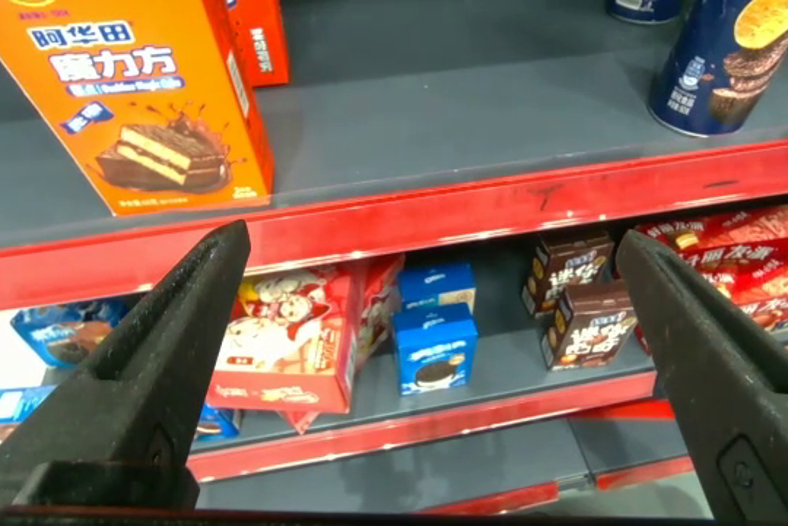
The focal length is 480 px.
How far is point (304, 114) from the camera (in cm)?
36.2
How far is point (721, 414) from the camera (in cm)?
8.8
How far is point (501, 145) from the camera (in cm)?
33.3
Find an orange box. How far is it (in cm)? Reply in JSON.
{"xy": [124, 66], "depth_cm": 22.8}
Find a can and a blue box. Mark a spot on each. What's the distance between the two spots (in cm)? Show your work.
Can: pixel (740, 31), depth ≈ 28.0 cm
Blue box: pixel (435, 330), depth ≈ 57.1 cm
Offset in the image plane ≈ 26.3 cm
Depth offset = 57.1 − 28.0 = 29.1 cm
Distance = √(offset in the image plane² + depth offset²) = √(26.3² + 29.1²) = 39.2 cm
